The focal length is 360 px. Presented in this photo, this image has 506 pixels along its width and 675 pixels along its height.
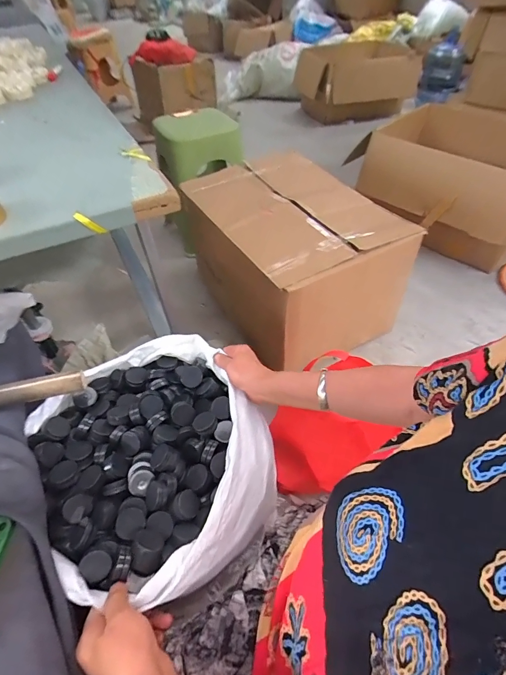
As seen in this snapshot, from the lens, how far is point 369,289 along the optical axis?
3.232 feet

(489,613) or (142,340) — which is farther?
(142,340)

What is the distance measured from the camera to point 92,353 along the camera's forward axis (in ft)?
2.749

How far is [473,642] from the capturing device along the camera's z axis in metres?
0.174

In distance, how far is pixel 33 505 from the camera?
39.7 centimetres

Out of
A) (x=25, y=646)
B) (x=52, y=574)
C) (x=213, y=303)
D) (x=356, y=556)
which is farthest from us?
(x=213, y=303)

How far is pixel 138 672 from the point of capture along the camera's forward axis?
0.295 meters

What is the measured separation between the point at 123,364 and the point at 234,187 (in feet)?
2.572

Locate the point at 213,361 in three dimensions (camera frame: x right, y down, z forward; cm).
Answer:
(-6.6, 3.9, 58.9)

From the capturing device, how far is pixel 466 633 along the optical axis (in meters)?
0.180

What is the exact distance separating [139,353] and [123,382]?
0.054 meters

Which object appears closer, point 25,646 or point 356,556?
point 356,556

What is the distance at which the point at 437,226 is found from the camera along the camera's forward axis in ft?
4.585

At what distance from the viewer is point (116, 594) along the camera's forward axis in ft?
1.165

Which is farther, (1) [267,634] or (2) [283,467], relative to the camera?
(2) [283,467]

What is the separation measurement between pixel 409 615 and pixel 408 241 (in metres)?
0.885

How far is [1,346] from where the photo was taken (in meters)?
0.556

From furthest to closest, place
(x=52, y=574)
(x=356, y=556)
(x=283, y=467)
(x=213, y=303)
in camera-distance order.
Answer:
(x=213, y=303) > (x=283, y=467) > (x=52, y=574) > (x=356, y=556)

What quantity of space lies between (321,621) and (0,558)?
0.320 metres

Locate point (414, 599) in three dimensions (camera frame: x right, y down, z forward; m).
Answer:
(0.099, 0.161, 0.219)

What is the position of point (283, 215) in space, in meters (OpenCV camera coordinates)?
(0.086, -0.343, 1.003)

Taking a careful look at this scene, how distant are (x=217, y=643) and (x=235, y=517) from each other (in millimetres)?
117

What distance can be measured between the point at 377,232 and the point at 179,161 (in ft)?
3.149
